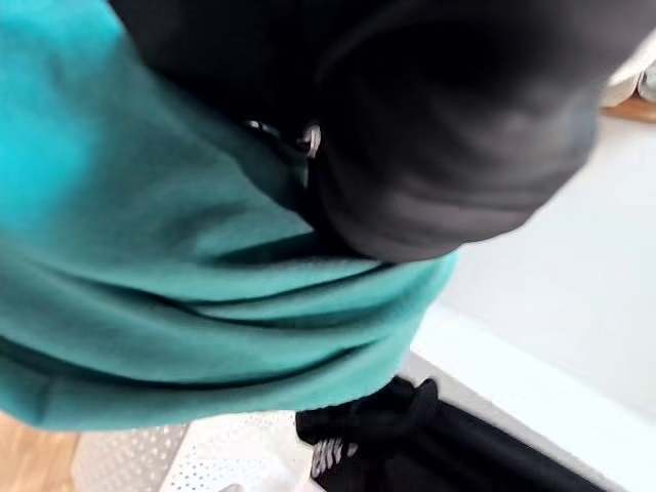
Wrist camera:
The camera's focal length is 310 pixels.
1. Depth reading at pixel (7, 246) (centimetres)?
Depth: 6.7 centimeters.
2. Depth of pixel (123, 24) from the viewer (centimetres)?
Roughly 6.1 centimeters from the viewpoint.
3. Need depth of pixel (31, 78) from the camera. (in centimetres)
Approximately 6.4 centimeters.
